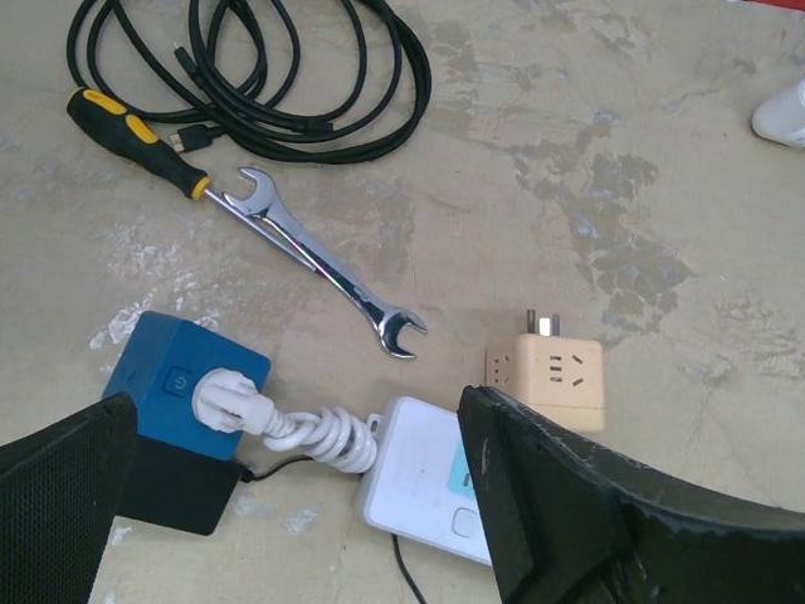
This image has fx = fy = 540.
In this photo, which way should my eyes move to go from the beige adapter near 547,368 to the screwdriver near 98,113, right or left?
A: right
B: left
Answer: B
Explaining to a person looking back at the camera: is the beige adapter near 547,368 on their left or right relative to the screwdriver near 98,113?
A: right
B: left
Answer: B
Should the gripper head left in the camera's view if it wants to get sideways closer to the wrench near 262,208?
A: yes
B: no
Answer: A
Once the picture is rotated 180 degrees, which would have the smaller top-origin y pixel value, the beige adapter near 547,368 or the wrench near 262,208?
A: the wrench
B: the beige adapter
Answer: B
In the camera's view, would moving the gripper a little to the right bring it sideways nearer to the wrench near 262,208?
A: yes
B: no
Answer: B
